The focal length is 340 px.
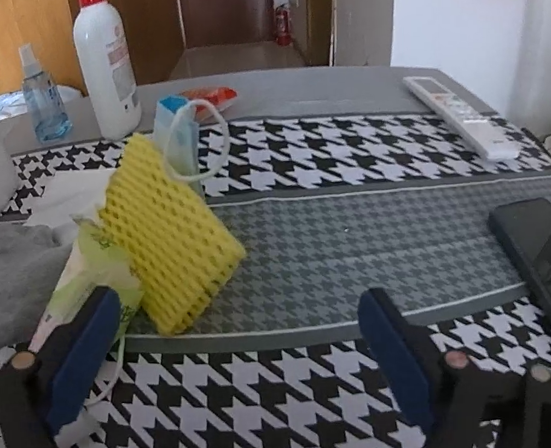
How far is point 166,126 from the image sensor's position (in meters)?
0.170

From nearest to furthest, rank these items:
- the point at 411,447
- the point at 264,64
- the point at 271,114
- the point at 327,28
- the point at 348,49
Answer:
the point at 411,447 → the point at 271,114 → the point at 348,49 → the point at 327,28 → the point at 264,64

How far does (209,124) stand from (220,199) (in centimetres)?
12.4

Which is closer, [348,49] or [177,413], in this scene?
[177,413]

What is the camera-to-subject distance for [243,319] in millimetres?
174

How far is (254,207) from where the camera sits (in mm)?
238

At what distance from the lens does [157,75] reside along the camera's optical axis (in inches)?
88.49

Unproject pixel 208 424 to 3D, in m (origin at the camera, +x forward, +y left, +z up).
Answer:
(0.131, 0.028, -0.092)

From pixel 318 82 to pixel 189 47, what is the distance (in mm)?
3582

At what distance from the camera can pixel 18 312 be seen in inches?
5.31

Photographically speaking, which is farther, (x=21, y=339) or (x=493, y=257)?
(x=493, y=257)

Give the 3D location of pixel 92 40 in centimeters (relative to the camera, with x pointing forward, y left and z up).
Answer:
(24.5, 16.8, 17.1)

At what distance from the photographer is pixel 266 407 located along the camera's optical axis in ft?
0.452

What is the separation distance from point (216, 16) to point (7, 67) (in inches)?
105.27

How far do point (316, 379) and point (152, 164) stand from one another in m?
0.145

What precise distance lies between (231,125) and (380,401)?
28.1cm

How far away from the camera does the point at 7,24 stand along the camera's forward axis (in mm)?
900

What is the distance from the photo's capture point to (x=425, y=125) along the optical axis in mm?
327

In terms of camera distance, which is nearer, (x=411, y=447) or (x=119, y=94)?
(x=411, y=447)

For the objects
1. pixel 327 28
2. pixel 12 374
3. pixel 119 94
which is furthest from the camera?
pixel 327 28

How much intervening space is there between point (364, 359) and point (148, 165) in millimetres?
158

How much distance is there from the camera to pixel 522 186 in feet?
0.813

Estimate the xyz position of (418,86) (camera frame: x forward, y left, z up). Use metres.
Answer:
(0.366, -0.183, 0.165)
